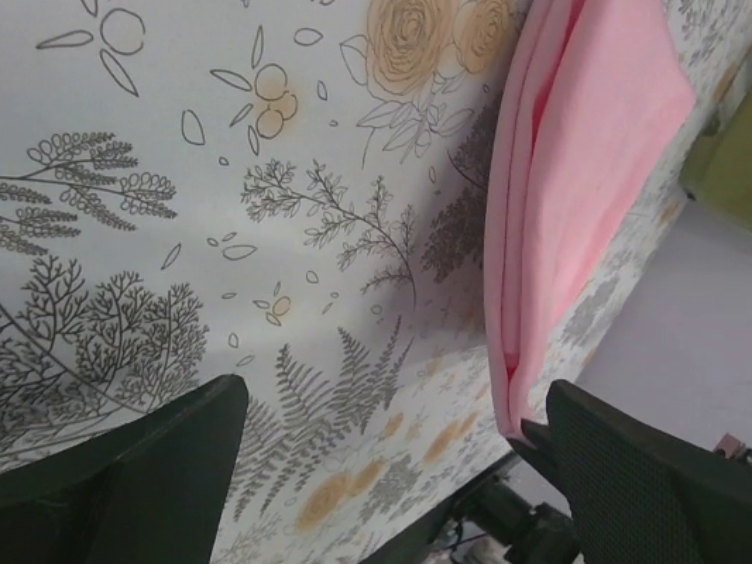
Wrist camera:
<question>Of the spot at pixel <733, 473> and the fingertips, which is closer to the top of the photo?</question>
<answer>the fingertips</answer>
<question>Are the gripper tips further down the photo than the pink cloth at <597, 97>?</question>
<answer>yes</answer>
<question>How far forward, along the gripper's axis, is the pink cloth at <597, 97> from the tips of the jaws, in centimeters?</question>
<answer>13.4 centimeters</answer>
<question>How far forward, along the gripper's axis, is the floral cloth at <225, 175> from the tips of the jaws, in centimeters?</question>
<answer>3.1 centimeters</answer>
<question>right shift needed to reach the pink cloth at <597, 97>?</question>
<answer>yes</answer>
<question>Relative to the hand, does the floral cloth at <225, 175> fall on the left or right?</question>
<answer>left</answer>
